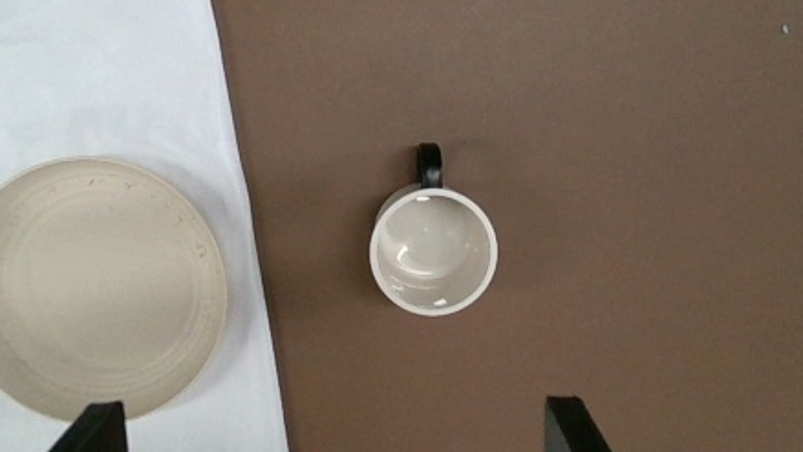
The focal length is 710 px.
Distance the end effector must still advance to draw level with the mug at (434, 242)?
0.44m

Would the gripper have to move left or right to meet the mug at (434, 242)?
right

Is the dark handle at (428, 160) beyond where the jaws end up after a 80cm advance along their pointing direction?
no

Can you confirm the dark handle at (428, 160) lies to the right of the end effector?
yes

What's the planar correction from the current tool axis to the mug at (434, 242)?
right 0.06m, down 0.07m

